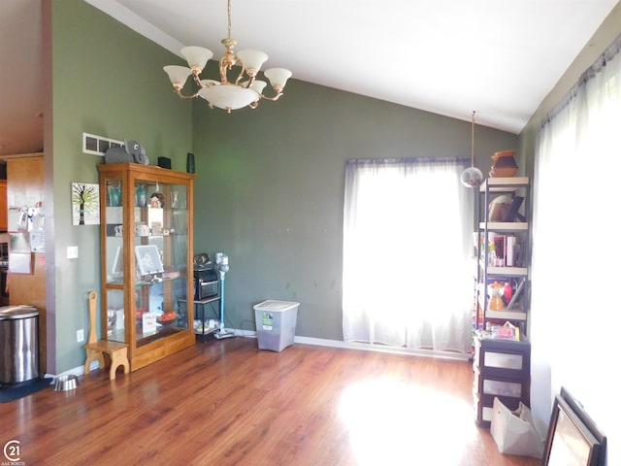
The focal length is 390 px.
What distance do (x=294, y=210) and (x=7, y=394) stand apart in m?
3.13

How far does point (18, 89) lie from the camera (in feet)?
13.3

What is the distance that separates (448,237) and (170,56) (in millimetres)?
3802

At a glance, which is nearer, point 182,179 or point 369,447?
point 369,447

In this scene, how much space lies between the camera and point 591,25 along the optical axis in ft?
5.59

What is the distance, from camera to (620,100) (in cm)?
141

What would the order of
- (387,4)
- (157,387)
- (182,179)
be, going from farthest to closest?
(182,179) > (157,387) > (387,4)

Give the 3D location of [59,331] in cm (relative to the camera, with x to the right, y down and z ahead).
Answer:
(-219, 86, 338)

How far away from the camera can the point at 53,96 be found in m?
3.27

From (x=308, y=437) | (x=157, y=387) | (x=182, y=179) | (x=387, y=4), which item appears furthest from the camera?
(x=182, y=179)

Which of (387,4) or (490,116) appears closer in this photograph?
(387,4)

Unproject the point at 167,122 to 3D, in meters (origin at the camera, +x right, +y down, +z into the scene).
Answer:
(-1.70, -1.31, 4.60)

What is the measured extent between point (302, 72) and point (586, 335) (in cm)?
347

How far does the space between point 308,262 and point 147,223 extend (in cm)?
181

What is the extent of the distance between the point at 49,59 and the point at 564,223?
158 inches

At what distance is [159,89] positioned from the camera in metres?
4.48

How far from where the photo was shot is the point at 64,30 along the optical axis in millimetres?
3324

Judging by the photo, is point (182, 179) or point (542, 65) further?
point (182, 179)

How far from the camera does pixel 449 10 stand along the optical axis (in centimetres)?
195

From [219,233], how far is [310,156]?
4.98 feet

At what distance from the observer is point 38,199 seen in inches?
141

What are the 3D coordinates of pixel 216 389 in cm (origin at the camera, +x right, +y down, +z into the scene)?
(-80, 133, 328)

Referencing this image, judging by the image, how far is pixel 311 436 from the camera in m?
2.59
